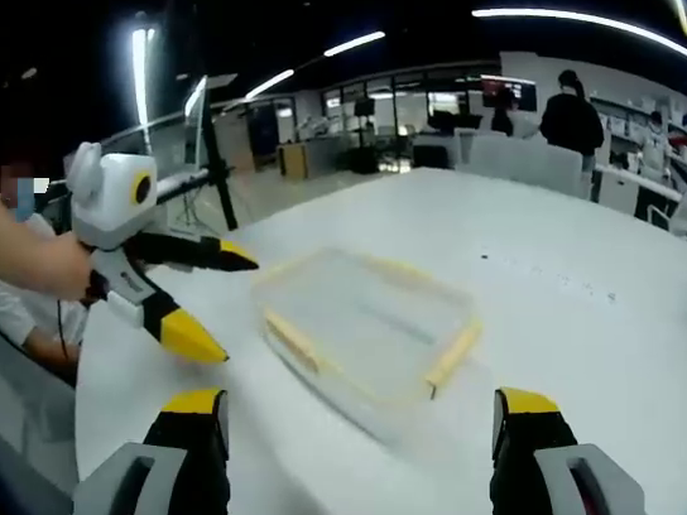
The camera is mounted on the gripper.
range to the container at (373, 325): 0.27 metres
closer: the spot at pixel (178, 143) or the spot at pixel (258, 337): The spot at pixel (258, 337)
the spot at pixel (163, 138) distance to camera: 4.14 metres
depth separation the spot at pixel (349, 481) to the spot at pixel (279, 160): 4.76 metres
the spot at pixel (390, 135) z-depth: 4.69 metres
the spot at pixel (467, 94) camera depth: 3.86 metres
